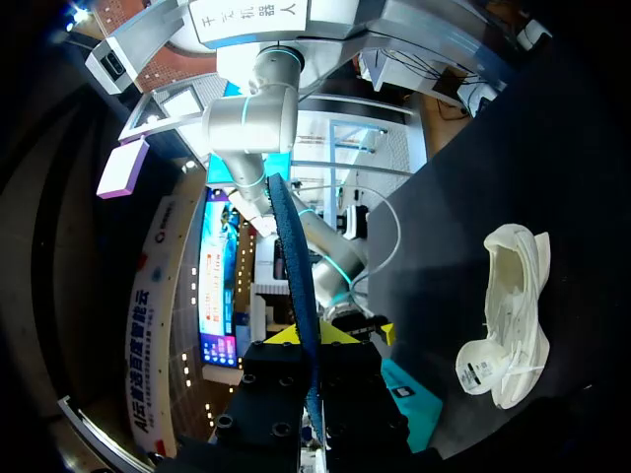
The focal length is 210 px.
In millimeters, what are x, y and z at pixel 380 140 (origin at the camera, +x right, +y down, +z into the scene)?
(948, -1446, 2633)

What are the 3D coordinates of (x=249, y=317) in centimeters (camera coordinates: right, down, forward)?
(-191.8, 229.8, 578.0)

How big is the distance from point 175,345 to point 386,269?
5871mm

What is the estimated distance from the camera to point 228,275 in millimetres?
5608

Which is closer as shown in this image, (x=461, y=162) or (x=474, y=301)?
(x=474, y=301)

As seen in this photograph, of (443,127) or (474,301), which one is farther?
(443,127)

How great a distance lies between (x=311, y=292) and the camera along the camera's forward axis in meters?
0.081

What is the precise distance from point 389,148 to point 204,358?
7.213 meters

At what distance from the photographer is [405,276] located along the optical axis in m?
0.643

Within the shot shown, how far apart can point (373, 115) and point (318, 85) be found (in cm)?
156.9

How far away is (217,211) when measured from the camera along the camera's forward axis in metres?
5.632

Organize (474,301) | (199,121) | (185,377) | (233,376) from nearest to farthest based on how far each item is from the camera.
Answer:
(474,301) < (199,121) < (185,377) < (233,376)

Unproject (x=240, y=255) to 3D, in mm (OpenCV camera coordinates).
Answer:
(-2161, 420, 5853)

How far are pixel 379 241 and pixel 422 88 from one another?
3.147ft

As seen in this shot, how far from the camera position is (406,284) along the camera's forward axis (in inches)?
24.86

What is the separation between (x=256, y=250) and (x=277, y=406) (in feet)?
20.527

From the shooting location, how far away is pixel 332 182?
87.60 inches

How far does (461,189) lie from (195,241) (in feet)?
20.660

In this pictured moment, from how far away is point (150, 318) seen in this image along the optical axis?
3567 mm

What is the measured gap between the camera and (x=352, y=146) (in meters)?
3.041

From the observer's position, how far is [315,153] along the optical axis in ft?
11.983

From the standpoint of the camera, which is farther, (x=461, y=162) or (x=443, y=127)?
(x=443, y=127)

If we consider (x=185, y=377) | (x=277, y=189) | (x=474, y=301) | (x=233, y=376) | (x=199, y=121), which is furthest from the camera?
(x=233, y=376)
